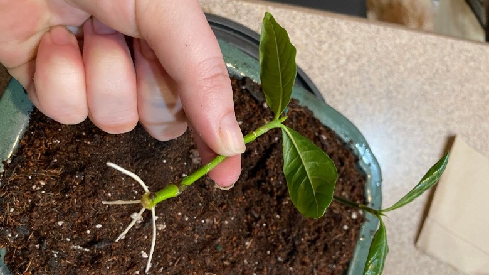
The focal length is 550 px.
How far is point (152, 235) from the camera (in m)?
0.209
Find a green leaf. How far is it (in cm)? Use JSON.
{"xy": [276, 64], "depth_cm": 18.5}
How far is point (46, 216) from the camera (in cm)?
20.0
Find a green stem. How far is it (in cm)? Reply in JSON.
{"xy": [208, 166], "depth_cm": 17.6}
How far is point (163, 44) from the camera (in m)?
0.177
